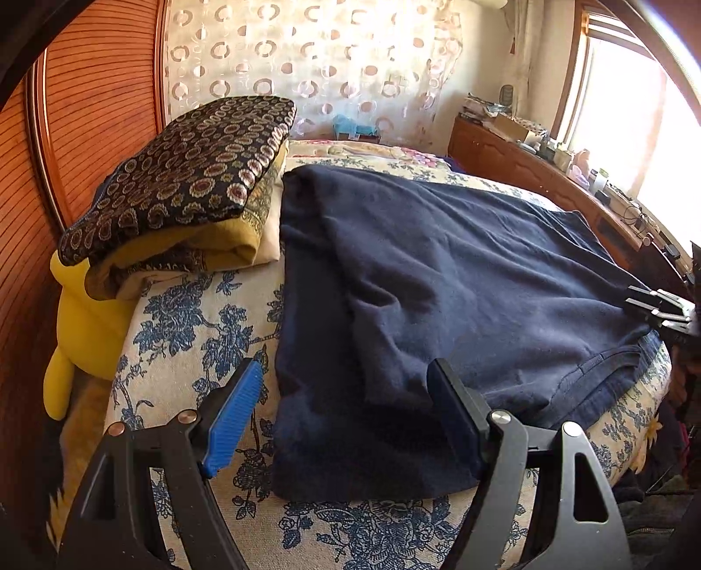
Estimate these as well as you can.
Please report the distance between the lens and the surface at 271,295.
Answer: 15.9 cm
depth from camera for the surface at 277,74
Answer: 135.0 cm
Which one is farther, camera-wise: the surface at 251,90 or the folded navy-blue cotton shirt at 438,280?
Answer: The surface at 251,90
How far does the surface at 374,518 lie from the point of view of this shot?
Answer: 8.7 cm
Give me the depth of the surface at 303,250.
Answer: 18.2 cm
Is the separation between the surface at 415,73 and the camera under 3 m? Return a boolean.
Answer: True
